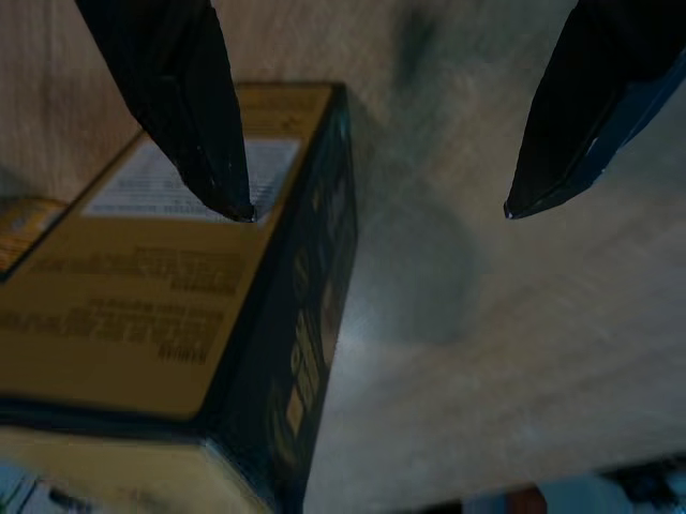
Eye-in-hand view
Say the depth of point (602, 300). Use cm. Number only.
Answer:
25.5
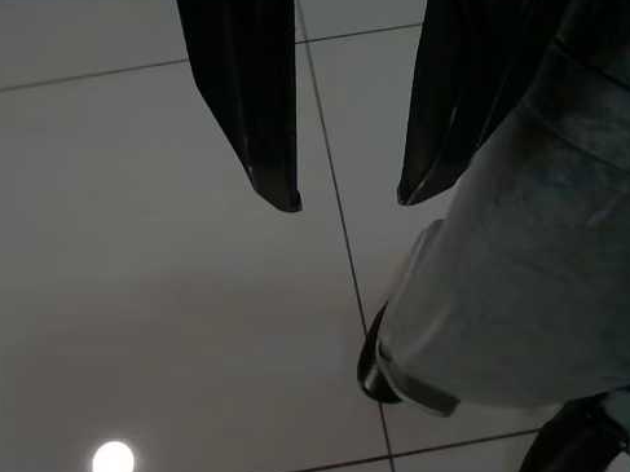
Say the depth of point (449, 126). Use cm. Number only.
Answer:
8.2
